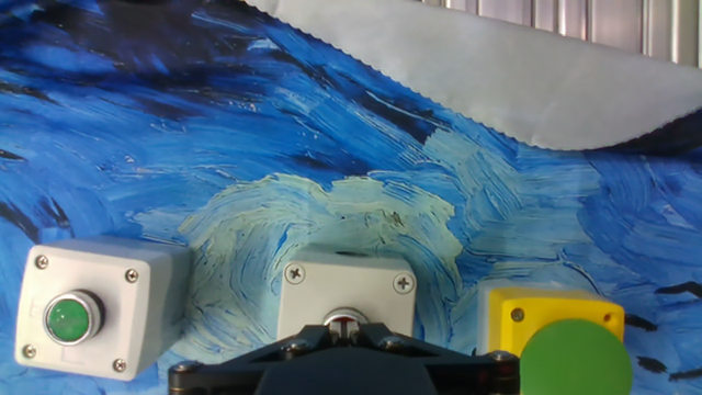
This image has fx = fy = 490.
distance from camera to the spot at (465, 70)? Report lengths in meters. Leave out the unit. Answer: 0.344
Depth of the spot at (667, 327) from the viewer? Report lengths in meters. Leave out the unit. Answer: 0.350
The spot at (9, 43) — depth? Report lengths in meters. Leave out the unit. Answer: 0.354
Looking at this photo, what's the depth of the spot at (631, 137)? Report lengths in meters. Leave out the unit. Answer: 0.333
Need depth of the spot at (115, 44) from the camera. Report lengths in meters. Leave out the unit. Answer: 0.353
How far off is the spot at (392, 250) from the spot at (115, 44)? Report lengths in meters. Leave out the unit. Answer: 0.244
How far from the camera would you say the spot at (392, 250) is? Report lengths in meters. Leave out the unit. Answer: 0.351
